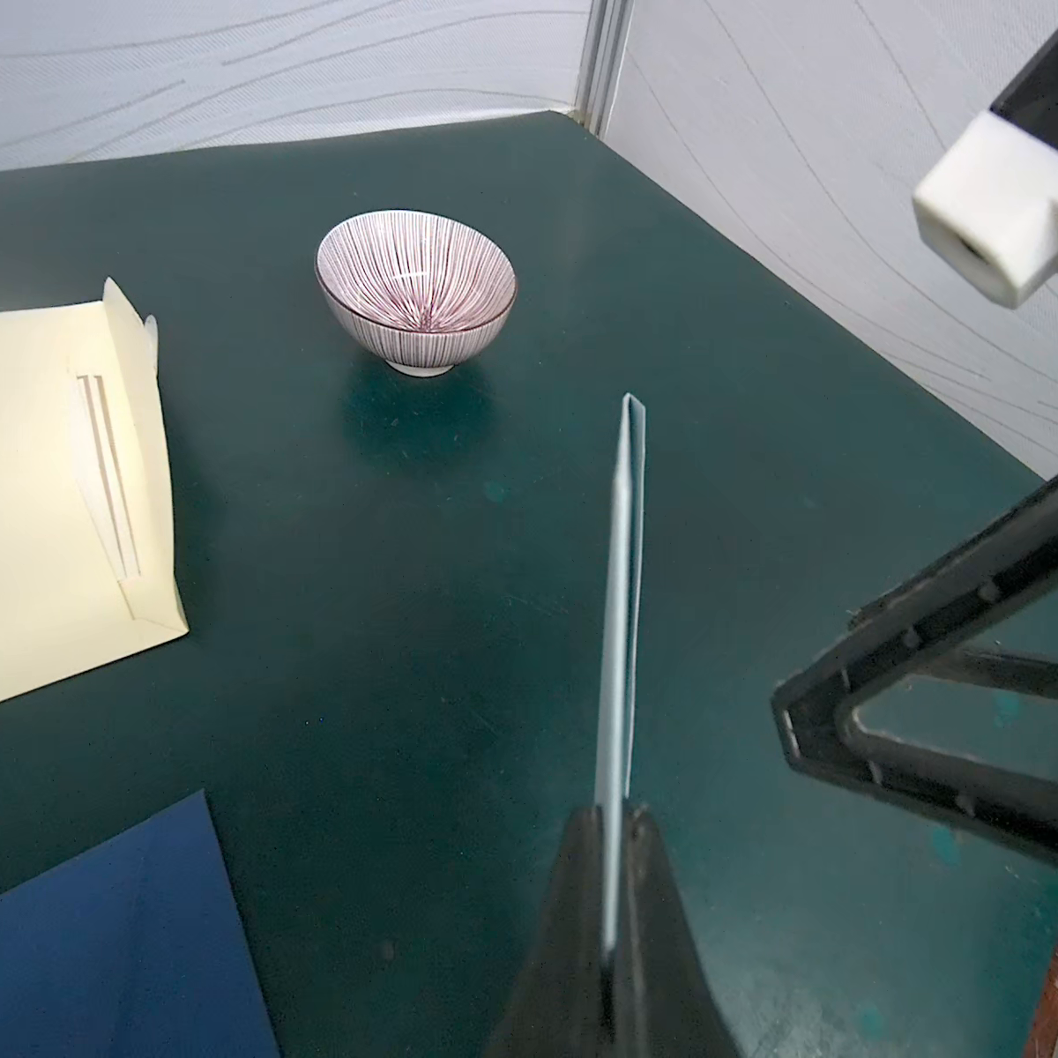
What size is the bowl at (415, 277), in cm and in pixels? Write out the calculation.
Real size ≈ 11.5 cm
Edge pixels: (336, 226), (491, 340)
Apparent size = √((491 − 336)² + (340 − 226)²) = 192 px
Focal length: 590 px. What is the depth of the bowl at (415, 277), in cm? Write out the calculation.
Depth = focal length × real size ÷ apparent size = 590 × 11.5 ÷ 192 = 35.3 cm
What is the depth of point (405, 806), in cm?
23.6
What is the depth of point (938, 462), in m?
0.463
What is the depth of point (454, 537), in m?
0.313
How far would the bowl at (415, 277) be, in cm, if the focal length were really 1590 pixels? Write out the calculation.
Depth = focal length × real size ÷ apparent size = 1590 × 11.5 ÷ 192 = 95.2 cm
